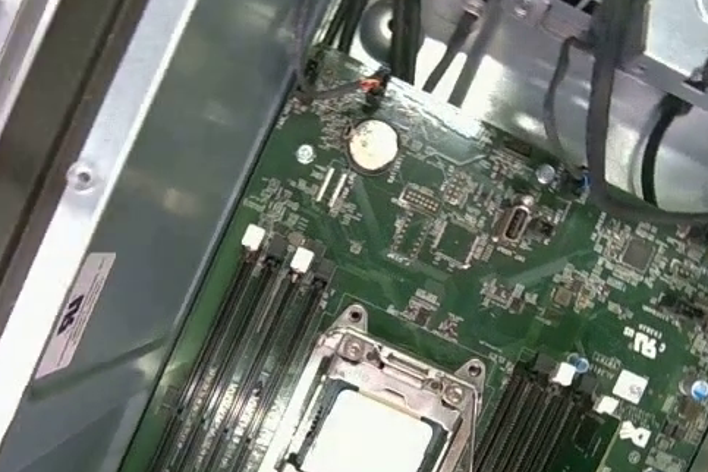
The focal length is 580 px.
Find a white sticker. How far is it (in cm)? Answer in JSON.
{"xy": [87, 290], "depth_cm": 13.3}
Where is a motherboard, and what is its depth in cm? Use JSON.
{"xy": [422, 320], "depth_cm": 24.8}
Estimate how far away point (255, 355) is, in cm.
24.4
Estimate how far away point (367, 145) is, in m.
0.24
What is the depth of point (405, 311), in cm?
24.9
